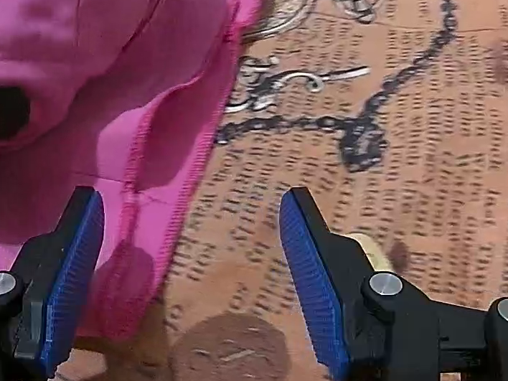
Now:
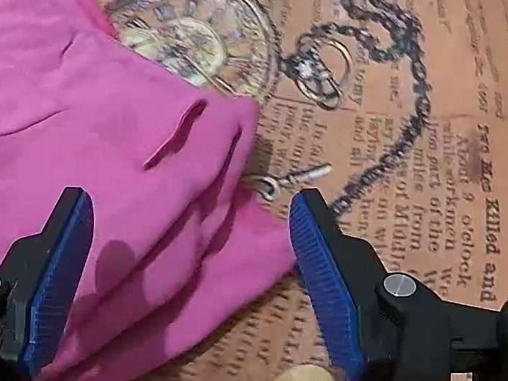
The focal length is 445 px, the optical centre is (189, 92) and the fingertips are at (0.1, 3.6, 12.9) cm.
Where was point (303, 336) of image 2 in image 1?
[347, 217]
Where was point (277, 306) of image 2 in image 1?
[322, 183]
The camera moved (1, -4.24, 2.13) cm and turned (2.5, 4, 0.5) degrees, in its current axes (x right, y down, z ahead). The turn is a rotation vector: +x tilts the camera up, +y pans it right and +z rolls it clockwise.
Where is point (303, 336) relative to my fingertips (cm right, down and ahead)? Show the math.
In image 1: (347, 217)
Lens distortion: too large to triangulate
Estimated depth: about 15.5 cm
Right of the camera: about 4.6 cm
Down from the camera: about 9.8 cm
Offset = (right, down, depth) - fingertips = (4.6, 9.8, 15.5) - (0.1, 3.6, 12.9) = (4.5, 6.2, 2.6) cm
Between the fingers? no
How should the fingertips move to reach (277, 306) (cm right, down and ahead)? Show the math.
In image 1: (322, 183)
Lens distortion: too large to triangulate
Estimated depth: about 16.5 cm
Right of the camera: about 3.6 cm
Down from the camera: about 8.8 cm
Offset = (right, down, depth) - fingertips = (3.6, 8.8, 16.5) - (0.1, 3.6, 12.9) = (3.5, 5.2, 3.6) cm
Between the fingers? no
